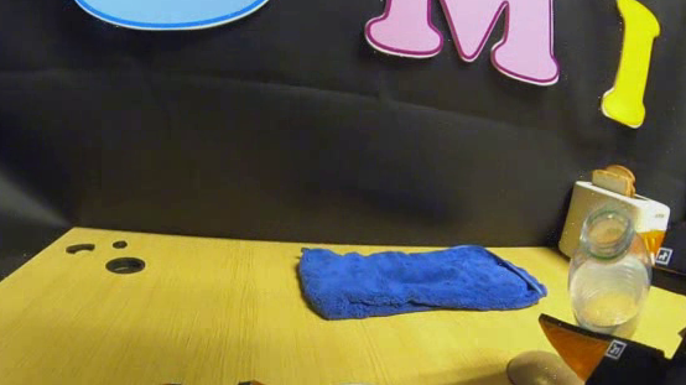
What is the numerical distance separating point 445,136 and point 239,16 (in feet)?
1.116

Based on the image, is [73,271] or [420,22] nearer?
[73,271]

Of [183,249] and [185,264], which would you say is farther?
[183,249]

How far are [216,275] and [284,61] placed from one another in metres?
0.327

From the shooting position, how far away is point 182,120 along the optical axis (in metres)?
0.480

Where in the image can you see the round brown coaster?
[545,376]

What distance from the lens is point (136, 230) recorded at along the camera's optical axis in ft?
1.802

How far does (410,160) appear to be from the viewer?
1.906ft

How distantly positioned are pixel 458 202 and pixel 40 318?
0.609m

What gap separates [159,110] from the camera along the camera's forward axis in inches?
18.34

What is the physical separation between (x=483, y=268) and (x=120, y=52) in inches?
23.52

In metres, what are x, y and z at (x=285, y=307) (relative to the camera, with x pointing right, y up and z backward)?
(-0.060, -0.149, -0.432)

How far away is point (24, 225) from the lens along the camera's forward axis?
469mm

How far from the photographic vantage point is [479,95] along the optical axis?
562 mm

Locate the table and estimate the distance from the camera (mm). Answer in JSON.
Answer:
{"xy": [52, 348], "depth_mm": 255}

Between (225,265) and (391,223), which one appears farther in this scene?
(391,223)

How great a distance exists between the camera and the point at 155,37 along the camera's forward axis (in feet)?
1.381

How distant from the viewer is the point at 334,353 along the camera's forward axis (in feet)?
1.160

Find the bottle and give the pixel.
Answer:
[607, 274]

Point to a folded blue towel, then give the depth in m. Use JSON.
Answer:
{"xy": [417, 280], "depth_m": 0.496}

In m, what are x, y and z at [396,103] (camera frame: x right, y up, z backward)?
(0.081, 0.137, -0.538)
